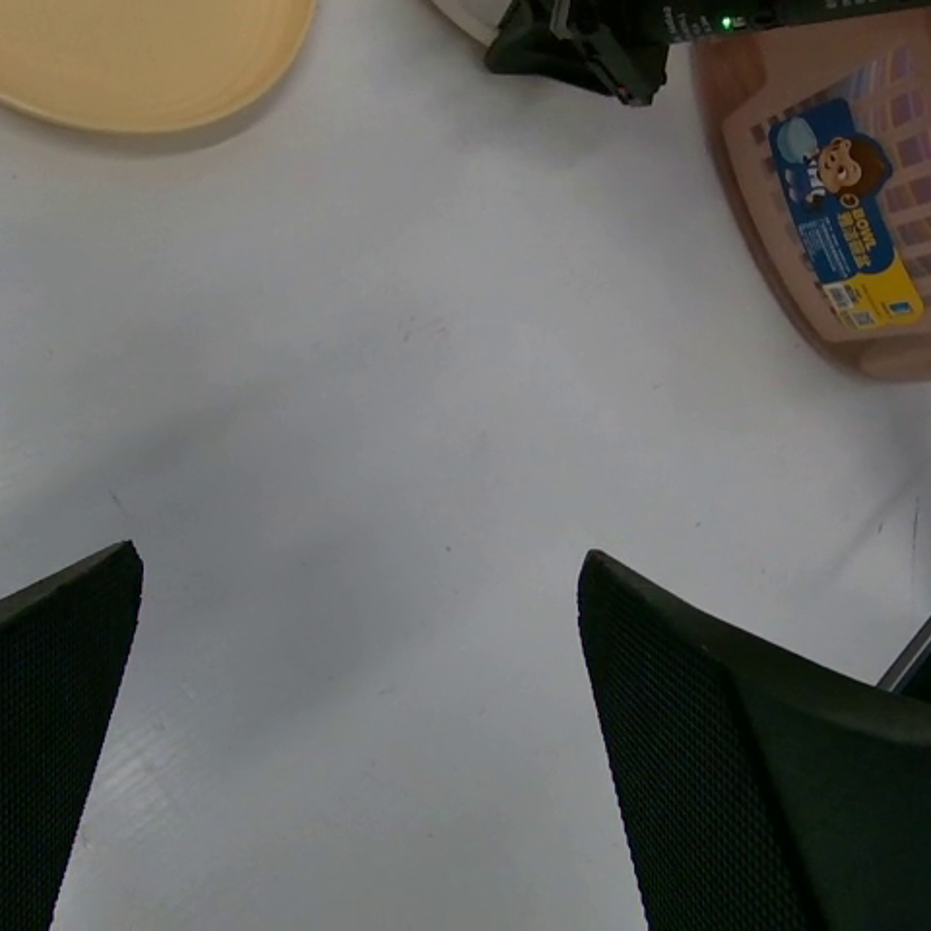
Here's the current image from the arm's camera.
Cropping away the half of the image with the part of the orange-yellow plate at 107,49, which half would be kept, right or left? Right
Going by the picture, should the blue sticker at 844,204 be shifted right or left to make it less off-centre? Left
